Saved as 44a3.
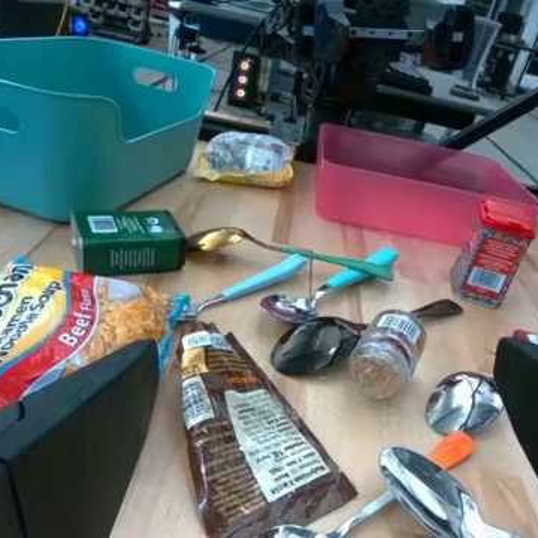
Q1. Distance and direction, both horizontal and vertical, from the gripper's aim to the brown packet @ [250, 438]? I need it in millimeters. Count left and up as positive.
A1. 29, -115

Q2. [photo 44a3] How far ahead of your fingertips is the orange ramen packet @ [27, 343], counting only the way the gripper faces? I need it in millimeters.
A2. 120

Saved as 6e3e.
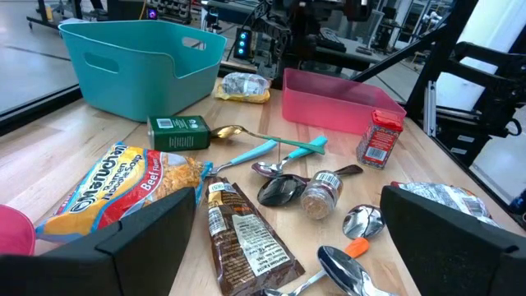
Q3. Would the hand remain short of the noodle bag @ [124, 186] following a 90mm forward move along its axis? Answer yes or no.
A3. yes

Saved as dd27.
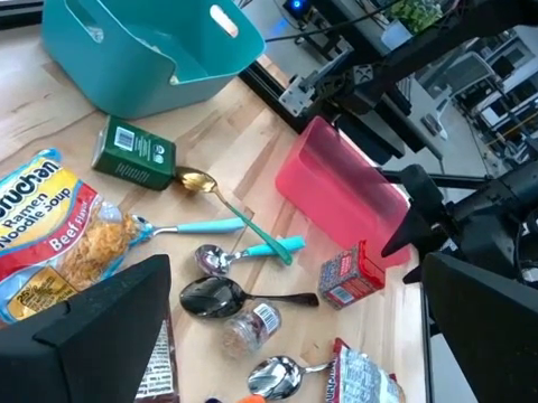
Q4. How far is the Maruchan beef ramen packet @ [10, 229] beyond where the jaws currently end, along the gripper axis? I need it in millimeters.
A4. 142

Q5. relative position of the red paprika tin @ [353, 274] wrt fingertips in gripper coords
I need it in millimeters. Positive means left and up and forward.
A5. -103, -191, 317

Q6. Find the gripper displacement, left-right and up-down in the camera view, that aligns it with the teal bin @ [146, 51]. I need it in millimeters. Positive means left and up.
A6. 127, 76

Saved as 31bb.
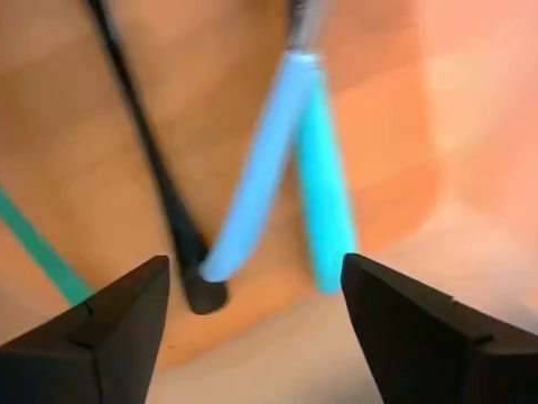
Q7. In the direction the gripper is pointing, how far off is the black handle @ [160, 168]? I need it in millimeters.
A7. 17

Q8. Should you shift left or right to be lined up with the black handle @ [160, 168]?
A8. left

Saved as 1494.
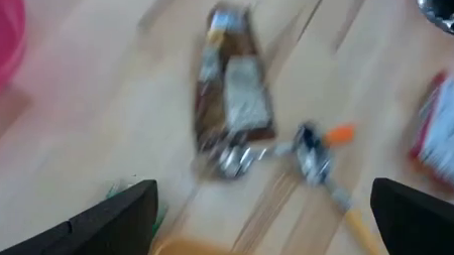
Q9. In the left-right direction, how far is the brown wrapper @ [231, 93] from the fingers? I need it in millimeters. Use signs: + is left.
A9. 15

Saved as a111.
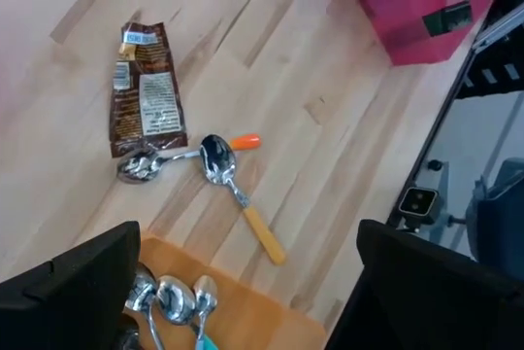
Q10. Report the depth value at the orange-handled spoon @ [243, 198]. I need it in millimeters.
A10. 367

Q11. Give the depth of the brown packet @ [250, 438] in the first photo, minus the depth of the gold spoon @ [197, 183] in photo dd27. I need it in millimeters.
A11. -184

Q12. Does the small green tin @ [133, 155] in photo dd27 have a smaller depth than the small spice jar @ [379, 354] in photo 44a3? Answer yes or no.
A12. no

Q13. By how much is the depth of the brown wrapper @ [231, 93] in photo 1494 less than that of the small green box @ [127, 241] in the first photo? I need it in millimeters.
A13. 78

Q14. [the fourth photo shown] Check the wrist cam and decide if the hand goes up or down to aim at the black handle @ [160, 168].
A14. up

